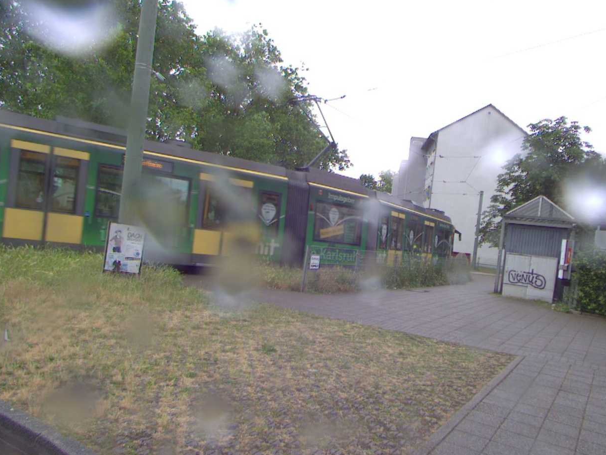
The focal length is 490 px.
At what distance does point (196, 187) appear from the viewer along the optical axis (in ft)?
44.1

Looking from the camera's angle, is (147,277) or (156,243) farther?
(156,243)

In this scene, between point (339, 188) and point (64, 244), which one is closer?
point (64, 244)

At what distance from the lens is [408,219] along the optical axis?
66.9ft

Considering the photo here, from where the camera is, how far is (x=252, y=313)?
8279 millimetres

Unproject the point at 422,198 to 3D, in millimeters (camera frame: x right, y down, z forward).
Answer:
(15488, -3661, 62635)

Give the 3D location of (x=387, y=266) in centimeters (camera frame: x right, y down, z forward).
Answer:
(270, 120, 1549)

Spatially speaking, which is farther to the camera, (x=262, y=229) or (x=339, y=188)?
(x=339, y=188)

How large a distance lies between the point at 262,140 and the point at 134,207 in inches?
985

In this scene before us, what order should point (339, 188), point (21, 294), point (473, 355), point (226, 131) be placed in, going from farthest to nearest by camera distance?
1. point (226, 131)
2. point (339, 188)
3. point (21, 294)
4. point (473, 355)

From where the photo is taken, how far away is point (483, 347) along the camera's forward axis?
722 centimetres

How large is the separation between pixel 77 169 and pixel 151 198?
69.3 inches

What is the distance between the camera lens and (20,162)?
37.8 feet

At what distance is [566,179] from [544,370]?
1517 inches

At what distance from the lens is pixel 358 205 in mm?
16804

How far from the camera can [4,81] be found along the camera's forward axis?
99.0ft

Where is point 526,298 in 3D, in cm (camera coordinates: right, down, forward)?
(713, 217, 1507)

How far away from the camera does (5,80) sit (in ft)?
99.2

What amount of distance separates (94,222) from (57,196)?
36.6 inches

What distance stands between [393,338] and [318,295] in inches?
182

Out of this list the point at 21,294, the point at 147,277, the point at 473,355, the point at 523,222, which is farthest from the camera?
the point at 523,222

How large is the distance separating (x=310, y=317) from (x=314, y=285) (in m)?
3.89

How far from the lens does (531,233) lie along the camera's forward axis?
1543cm
